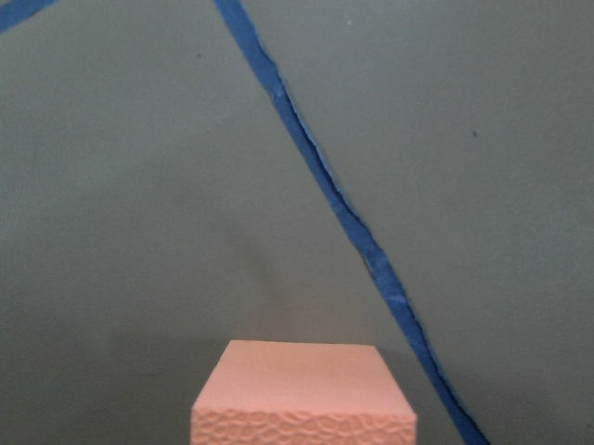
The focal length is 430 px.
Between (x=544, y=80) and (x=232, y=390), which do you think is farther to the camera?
(x=544, y=80)

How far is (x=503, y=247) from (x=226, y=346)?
4.69 inches

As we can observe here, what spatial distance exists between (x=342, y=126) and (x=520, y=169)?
74mm

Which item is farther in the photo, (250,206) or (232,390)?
(250,206)

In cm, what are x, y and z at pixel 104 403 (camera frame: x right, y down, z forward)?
(-7.9, 7.3, 17.7)

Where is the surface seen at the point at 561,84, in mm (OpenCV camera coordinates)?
(107, -57, 174)

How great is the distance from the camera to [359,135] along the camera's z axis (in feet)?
0.57

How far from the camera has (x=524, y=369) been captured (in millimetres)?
175

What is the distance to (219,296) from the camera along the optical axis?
0.577 ft

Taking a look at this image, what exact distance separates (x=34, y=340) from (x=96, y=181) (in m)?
0.07

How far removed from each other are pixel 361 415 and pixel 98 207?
0.13 m

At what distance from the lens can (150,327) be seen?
17.6cm

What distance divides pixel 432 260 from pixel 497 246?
0.088 ft

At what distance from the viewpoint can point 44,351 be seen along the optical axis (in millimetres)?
177

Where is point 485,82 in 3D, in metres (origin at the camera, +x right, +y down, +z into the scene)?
(0.076, -0.058, 0.174)

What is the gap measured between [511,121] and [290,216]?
0.10 m

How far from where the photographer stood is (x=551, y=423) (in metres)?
0.18

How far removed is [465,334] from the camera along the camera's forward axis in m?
0.17

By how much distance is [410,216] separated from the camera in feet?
0.57

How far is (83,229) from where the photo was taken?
0.577 ft
